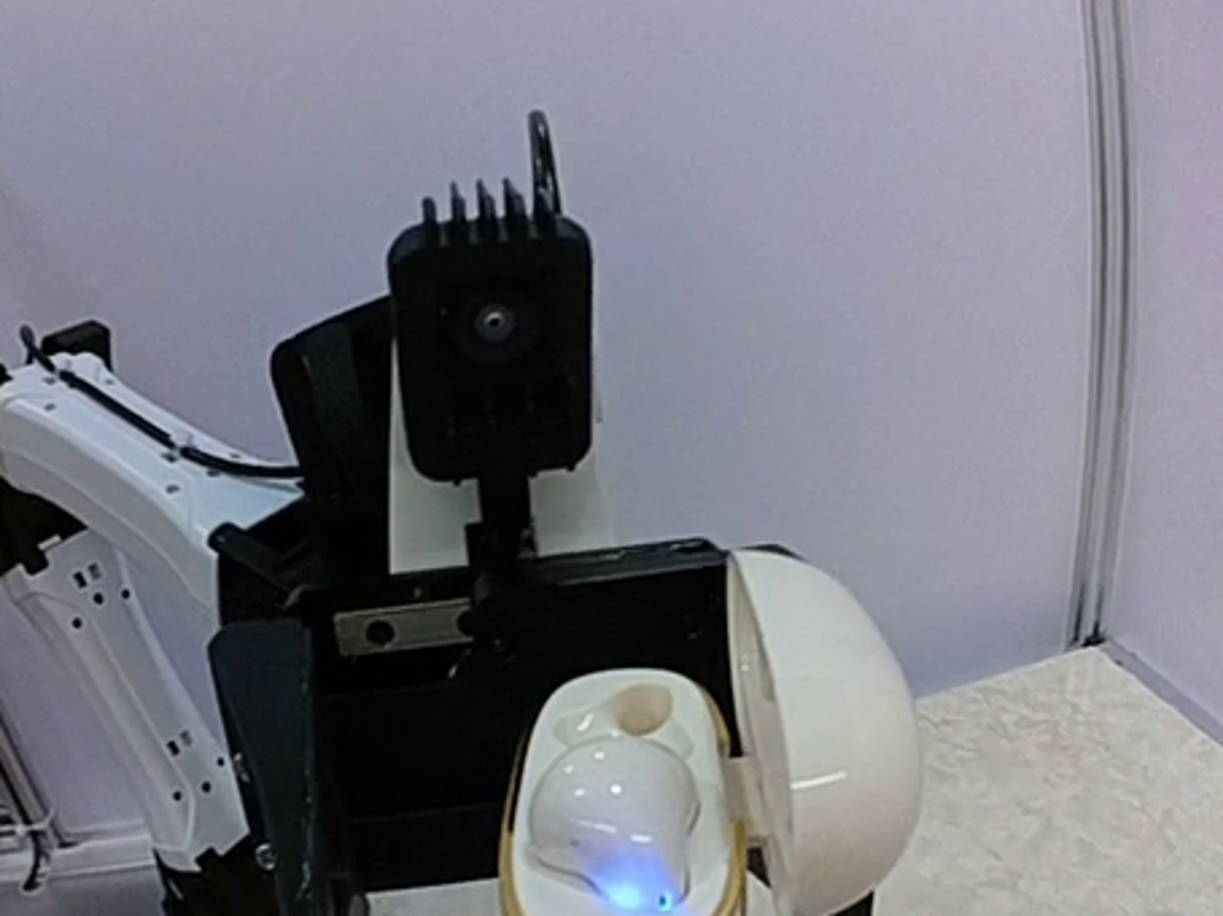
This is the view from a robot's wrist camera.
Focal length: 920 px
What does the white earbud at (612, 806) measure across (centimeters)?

1.4 cm

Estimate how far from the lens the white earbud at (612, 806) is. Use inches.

3.0 in

